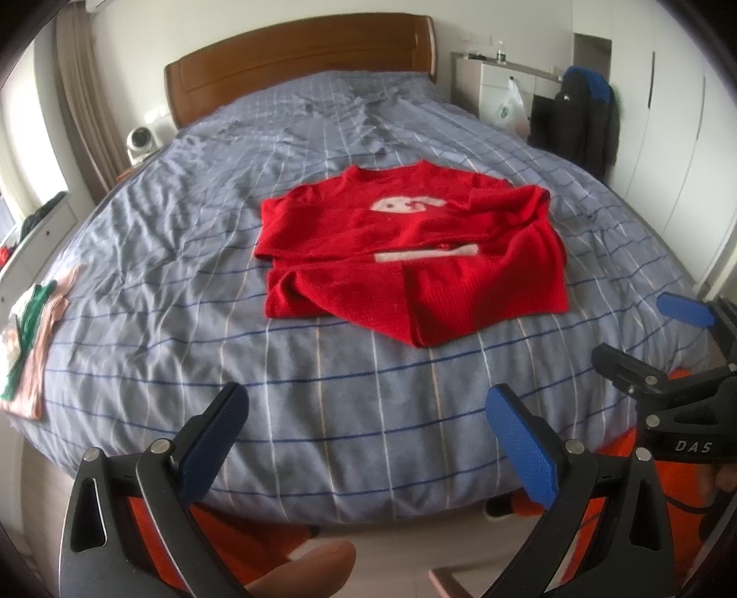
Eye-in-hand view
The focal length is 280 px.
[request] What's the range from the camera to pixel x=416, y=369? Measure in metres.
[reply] I'd say 0.233 m.
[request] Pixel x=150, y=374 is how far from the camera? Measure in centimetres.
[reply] Pixel x=150, y=374 sits about 22.3 cm away.
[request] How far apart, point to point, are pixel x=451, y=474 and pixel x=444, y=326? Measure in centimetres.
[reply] I get 13.0 cm.
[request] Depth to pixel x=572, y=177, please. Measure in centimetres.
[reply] Depth: 44.3 cm.
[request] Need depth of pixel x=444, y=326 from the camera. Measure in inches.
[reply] Close to 9.6 in.
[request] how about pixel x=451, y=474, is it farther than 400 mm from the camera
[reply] No
